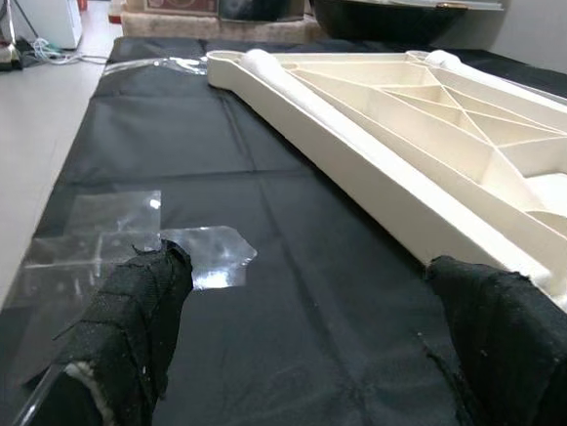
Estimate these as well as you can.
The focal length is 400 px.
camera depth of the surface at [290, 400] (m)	0.170
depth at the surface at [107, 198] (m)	0.295
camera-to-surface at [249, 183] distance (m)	0.325
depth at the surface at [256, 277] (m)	0.233
